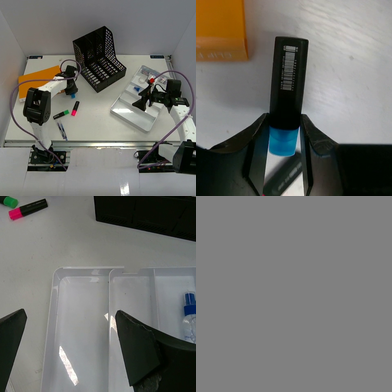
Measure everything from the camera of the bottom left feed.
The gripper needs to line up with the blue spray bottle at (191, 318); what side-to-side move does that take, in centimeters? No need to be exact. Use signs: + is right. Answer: 19
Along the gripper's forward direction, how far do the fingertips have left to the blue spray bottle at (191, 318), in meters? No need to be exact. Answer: 0.06
